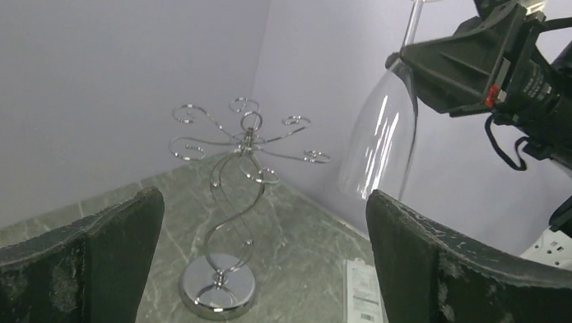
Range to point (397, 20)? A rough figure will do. 79 centimetres
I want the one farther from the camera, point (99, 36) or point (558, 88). Point (99, 36)
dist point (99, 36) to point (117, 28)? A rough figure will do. 4 centimetres
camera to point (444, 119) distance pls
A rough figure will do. 79 centimetres
